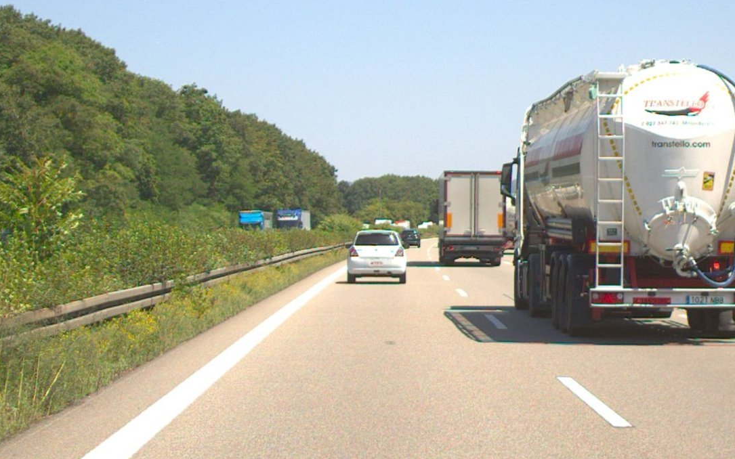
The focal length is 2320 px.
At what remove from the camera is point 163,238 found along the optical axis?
117 ft

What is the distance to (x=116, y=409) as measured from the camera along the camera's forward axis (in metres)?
19.1

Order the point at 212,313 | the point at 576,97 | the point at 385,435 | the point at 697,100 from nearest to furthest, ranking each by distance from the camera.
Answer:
the point at 385,435, the point at 697,100, the point at 212,313, the point at 576,97

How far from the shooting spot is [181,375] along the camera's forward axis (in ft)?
76.6

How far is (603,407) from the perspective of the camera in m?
19.7

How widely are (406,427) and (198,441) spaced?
1994mm

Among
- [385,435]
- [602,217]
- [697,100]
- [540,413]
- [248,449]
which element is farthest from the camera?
[602,217]

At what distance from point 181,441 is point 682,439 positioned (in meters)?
3.62

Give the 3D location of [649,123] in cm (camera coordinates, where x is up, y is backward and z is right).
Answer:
(134, -2952, 359)

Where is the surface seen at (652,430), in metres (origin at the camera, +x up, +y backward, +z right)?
(-1.51, -17.50, 2.16)

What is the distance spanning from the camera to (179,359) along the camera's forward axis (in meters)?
26.1

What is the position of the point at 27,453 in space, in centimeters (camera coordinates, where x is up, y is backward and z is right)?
(-147, -1538, -225)

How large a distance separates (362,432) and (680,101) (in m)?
13.2

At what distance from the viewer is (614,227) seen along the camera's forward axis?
3167 cm

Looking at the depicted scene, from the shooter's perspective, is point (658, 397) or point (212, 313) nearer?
point (658, 397)

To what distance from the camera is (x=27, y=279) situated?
20896 millimetres

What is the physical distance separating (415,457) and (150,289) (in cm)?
1513

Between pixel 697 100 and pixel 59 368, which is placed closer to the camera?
pixel 59 368

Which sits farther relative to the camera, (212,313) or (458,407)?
(212,313)

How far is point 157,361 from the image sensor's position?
2548cm

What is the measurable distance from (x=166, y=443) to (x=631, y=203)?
1454 centimetres

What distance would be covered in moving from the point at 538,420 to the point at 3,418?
426cm

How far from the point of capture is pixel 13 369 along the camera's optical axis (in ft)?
62.3
